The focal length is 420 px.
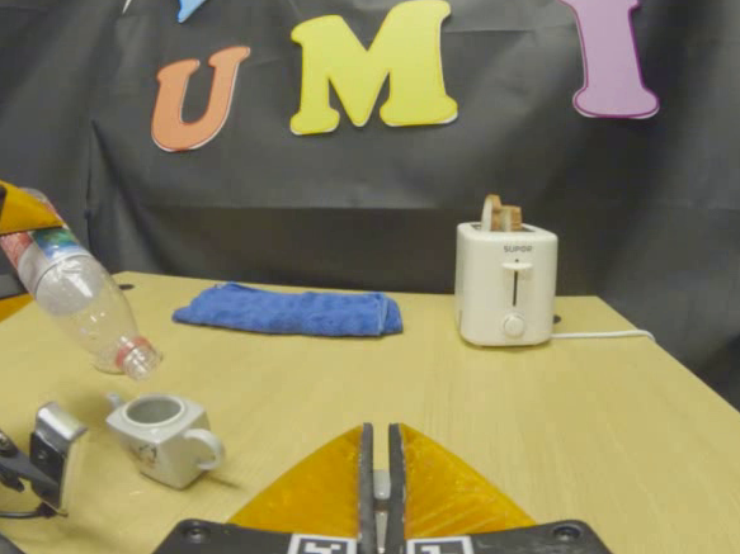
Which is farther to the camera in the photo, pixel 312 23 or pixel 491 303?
pixel 312 23

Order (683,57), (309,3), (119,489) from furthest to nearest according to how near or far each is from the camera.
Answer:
(309,3) > (683,57) > (119,489)

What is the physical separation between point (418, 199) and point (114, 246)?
89.1cm

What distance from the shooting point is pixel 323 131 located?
2.502 feet

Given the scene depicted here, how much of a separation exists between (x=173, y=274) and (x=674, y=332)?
44.54 inches

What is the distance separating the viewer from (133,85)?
3.010 feet

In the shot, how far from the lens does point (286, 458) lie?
0.922 ft

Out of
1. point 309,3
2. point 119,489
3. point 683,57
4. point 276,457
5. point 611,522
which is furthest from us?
point 309,3

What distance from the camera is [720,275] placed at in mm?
507

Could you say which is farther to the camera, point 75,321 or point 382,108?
point 382,108

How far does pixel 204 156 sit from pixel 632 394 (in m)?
0.97

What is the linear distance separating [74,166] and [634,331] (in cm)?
142.6

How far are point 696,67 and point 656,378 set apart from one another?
58.8cm

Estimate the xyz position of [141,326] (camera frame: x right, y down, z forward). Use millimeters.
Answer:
(-362, 94, 562)

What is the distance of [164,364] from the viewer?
44.0 cm

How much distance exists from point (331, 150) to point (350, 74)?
0.18 m

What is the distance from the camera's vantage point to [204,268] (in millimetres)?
912

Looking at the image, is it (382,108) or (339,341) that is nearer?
(339,341)

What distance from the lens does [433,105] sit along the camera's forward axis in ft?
2.17

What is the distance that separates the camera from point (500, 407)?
350mm

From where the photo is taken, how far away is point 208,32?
834mm

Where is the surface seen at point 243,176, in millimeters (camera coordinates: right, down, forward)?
(-282, -246, 833)

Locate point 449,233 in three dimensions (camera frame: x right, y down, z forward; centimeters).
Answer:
(14.3, -8.6, 70.6)
